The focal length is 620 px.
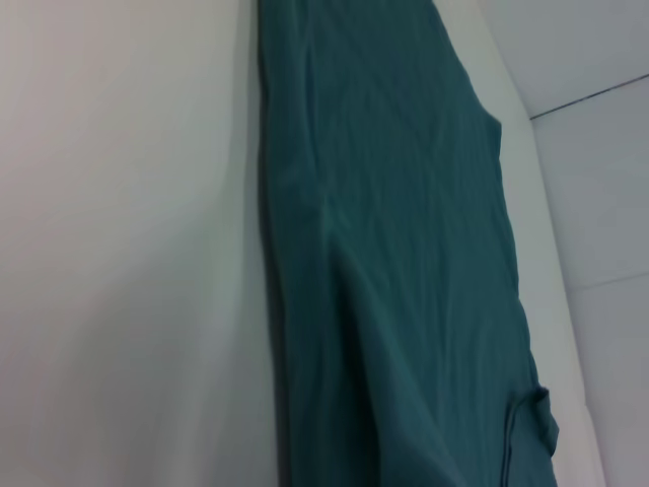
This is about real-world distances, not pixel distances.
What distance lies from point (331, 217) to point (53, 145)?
0.160m

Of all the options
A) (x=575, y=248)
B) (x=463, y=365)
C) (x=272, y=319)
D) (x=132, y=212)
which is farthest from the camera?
(x=575, y=248)

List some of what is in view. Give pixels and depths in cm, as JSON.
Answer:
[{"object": "shirt", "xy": [385, 255], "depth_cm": 37.9}]

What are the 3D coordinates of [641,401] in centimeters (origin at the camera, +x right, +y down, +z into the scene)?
(45.5, 21.6, 87.8)

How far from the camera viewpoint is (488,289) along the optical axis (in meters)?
0.575

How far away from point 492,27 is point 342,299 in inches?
35.23

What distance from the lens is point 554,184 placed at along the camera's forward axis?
3.677 ft

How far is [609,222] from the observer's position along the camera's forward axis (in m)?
1.026

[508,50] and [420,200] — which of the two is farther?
[508,50]

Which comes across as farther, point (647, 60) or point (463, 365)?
point (647, 60)

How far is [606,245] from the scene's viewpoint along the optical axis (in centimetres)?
101.3

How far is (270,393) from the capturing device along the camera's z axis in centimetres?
24.0

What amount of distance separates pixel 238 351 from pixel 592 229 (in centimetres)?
94.6

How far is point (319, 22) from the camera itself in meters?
0.386

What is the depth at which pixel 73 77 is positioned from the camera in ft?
0.646

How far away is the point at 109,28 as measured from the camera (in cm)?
21.8

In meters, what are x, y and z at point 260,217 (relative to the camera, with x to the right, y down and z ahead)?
(-0.025, -0.013, 0.268)
